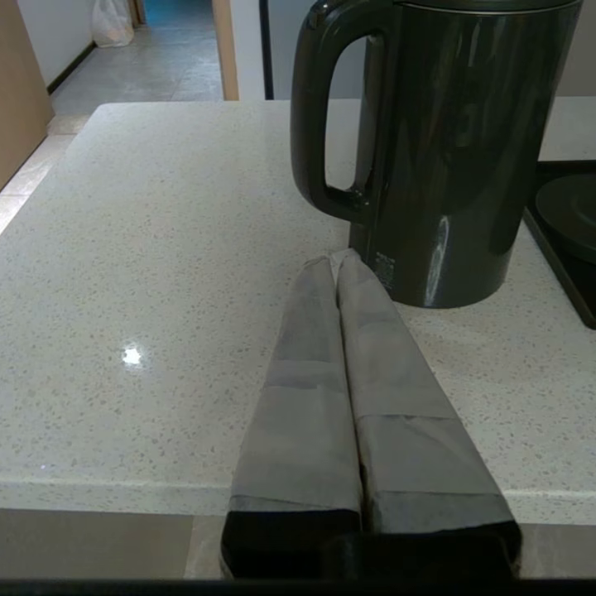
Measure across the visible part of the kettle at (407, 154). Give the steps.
Real size ~ 17.2 cm
Endpoints: (290, 154), (539, 154)
Apparent size = 539 - 290 = 249 px
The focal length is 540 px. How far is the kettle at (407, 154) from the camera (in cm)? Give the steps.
Depth = focal length * real size / apparent size = 540 * 17.2 / 249 = 37.3 cm
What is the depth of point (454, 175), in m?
0.372
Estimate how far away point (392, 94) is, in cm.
36.3
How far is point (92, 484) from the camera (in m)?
0.346
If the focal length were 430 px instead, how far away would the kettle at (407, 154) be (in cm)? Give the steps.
Depth = focal length * real size / apparent size = 430 * 17.2 / 249 = 29.7 cm
